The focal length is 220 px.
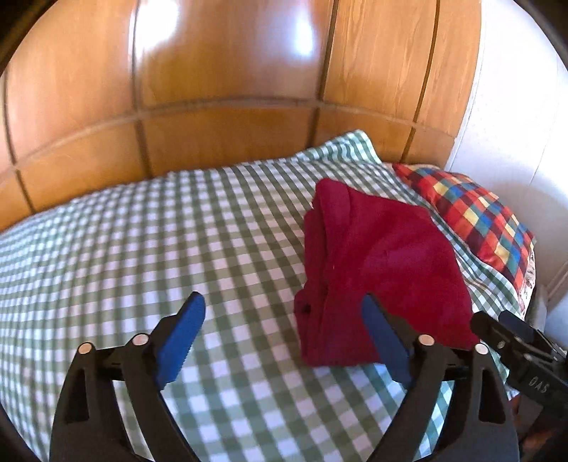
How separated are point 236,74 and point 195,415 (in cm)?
52.1

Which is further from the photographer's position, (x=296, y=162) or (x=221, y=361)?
(x=296, y=162)

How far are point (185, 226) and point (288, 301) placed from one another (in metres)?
0.181

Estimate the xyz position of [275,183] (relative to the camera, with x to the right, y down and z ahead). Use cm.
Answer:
(-1.7, -9.9, 40.0)

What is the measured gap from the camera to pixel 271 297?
23.5 cm

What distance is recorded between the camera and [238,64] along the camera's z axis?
1.075ft

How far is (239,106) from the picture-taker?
394 millimetres

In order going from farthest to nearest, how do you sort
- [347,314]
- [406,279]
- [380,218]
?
1. [380,218]
2. [406,279]
3. [347,314]

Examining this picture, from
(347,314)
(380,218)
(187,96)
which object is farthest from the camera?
(187,96)

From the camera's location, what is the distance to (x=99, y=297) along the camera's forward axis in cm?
19.0

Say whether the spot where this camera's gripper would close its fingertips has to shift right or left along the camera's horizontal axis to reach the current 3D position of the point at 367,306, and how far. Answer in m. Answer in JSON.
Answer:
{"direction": "right", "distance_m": 0.042}

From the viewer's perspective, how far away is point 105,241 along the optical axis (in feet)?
0.816

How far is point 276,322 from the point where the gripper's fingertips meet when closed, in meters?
0.099

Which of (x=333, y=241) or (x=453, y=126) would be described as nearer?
(x=333, y=241)

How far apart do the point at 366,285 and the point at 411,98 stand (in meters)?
0.680

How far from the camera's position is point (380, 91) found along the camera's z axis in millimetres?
473

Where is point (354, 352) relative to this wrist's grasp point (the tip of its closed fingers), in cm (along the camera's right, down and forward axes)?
(5.7, 6.0, 2.7)

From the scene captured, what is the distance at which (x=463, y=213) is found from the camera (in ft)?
1.198

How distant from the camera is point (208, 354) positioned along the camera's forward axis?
179mm

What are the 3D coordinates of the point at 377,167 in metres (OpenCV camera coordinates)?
(0.251, -0.187, 0.536)

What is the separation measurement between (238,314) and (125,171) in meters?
0.406

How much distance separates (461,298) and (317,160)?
16.94 inches

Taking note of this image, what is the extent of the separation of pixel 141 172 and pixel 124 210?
14.4 cm

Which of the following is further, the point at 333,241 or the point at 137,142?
the point at 137,142

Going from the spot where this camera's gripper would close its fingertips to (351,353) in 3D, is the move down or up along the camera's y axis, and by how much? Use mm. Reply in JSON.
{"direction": "down", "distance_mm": 61}

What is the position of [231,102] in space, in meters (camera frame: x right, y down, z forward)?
(-0.108, -0.275, 0.383)

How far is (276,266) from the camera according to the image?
267mm
